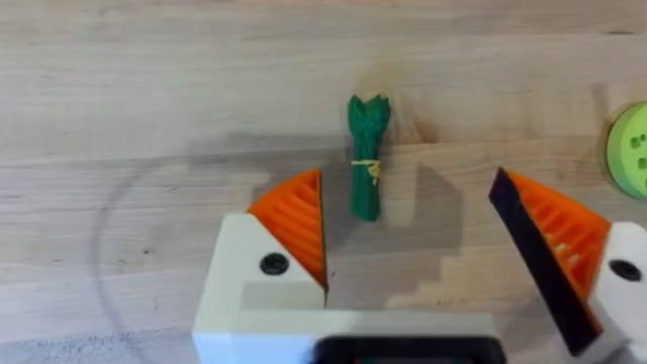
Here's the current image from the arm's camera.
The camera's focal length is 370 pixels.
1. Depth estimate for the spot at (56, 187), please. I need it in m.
About 0.192 meters
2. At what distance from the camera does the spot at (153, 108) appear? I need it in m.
About 0.200 meters
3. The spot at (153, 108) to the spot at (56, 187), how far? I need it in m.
About 0.064 meters
